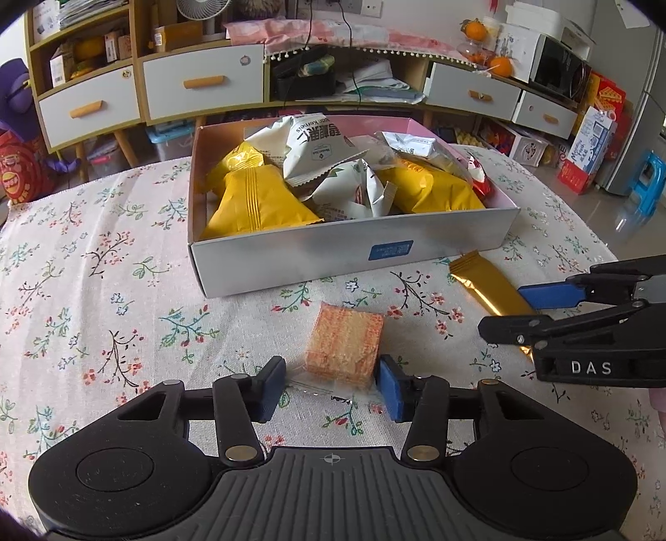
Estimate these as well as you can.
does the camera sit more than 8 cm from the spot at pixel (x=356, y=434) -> Yep.
